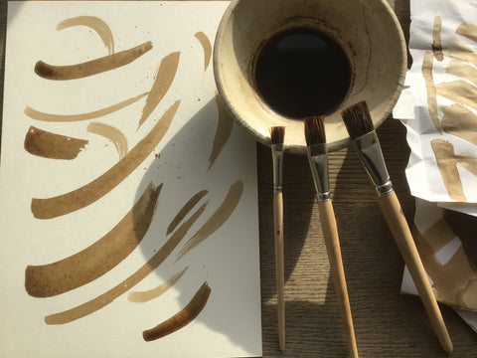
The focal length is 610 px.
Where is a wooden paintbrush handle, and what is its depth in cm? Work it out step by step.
Position in the image: (414, 264)
Edge pixels: (387, 196), (450, 351)
Apparent size = √((450 − 387)² + (351 − 196)²) = 167 px
Physical size ≈ 12.7 cm
Depth = focal length × physical size / apparent size = 610 × 12.7 / 167 = 46.4 cm
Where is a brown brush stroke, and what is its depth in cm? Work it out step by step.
Position in the image: (128, 280)
Edge pixels: (45, 322), (206, 205)
Apparent size = √((206 − 45)² + (322 − 205)²) = 199 px
Physical size ≈ 16.0 cm
Depth = focal length × physical size / apparent size = 610 × 16.0 / 199 = 49.0 cm
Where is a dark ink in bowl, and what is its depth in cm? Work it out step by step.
Position in the image: (302, 74)
Edge pixels: (255, 65), (350, 82)
Apparent size = √((350 − 255)² + (82 − 65)²) = 97 px
Physical size ≈ 7.8 cm
Depth = focal length × physical size / apparent size = 610 × 7.8 / 97 = 49.1 cm
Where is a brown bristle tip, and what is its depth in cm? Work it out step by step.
Position in the image: (358, 119)
Edge pixels: (356, 103), (360, 135)
Apparent size = √((360 − 356)² + (135 − 103)²) = 32 px
Physical size ≈ 2.3 cm
Depth = focal length × physical size / apparent size = 610 × 2.3 / 32 = 43.8 cm
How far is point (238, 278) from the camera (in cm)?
49.4
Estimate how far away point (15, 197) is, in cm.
50.4
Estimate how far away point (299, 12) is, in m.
0.493
